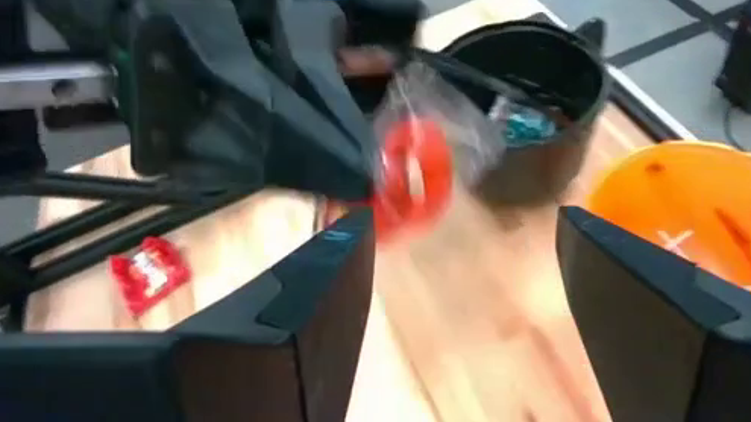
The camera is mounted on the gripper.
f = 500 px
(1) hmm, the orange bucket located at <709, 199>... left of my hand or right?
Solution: Right
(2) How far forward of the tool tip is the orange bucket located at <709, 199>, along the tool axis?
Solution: Approx. 295 mm
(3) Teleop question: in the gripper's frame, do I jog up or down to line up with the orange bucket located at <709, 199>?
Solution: Down
